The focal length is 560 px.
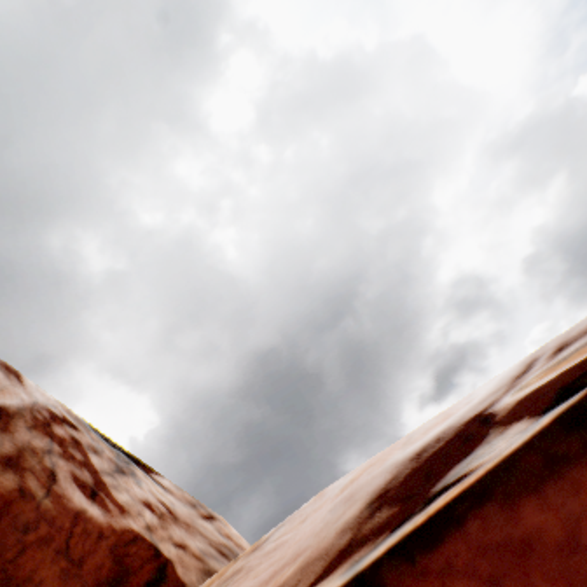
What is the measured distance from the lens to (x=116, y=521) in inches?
265

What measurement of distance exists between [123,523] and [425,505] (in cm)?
458

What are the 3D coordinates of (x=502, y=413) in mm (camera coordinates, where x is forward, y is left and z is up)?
(4572, -1653, -1003)

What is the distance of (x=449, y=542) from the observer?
11.1 feet

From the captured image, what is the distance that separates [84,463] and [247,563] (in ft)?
9.21

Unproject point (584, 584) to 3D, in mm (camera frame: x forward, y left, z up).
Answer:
(2893, -1519, -1548)

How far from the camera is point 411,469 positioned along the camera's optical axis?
16.6ft

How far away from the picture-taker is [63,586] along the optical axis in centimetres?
550

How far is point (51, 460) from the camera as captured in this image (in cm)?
675

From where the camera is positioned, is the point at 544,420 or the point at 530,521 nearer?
the point at 530,521

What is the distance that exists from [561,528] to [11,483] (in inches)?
217

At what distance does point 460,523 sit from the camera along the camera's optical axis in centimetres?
344

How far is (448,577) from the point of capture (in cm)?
322

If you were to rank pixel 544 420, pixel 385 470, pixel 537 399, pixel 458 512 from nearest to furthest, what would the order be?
1. pixel 458 512
2. pixel 544 420
3. pixel 537 399
4. pixel 385 470

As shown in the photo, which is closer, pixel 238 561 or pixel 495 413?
pixel 495 413

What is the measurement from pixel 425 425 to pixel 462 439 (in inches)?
64.5

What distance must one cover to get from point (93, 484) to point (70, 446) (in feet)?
2.26

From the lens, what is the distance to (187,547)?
7.45 m

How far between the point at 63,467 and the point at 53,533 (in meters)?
1.08

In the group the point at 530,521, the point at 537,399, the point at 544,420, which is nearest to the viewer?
the point at 530,521

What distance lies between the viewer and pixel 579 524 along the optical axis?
3125mm

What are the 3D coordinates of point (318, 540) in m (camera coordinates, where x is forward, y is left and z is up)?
(5.27, -0.25, -2.48)

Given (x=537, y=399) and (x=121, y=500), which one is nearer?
(x=537, y=399)
